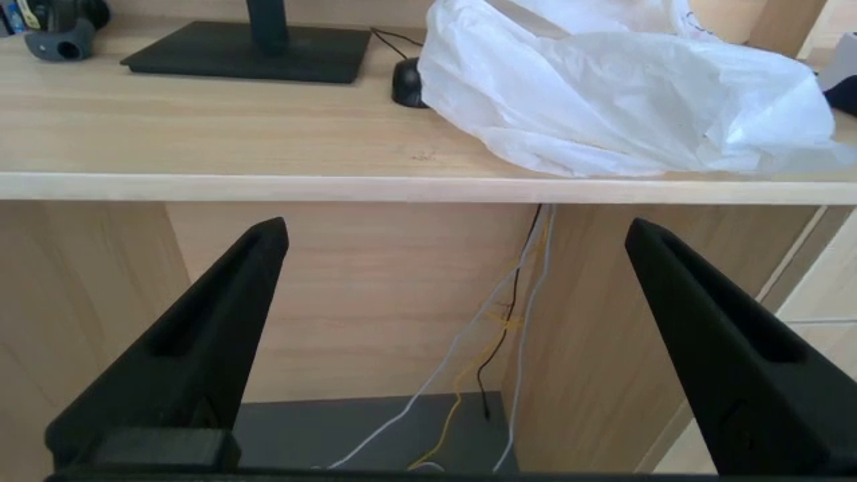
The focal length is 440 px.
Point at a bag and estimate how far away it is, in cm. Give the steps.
Position in the image: (596, 87)
Endpoints: (423, 88), (818, 88)
Size in pixels = 818 − 423 = 395 px
Physical size ≈ 24.1 cm
Depth = focal length × physical size ÷ size in pixels = 440 × 24.1 ÷ 395 = 26.8 cm
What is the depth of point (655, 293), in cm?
11.6
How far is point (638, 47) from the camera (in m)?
0.241
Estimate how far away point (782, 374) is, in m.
0.077
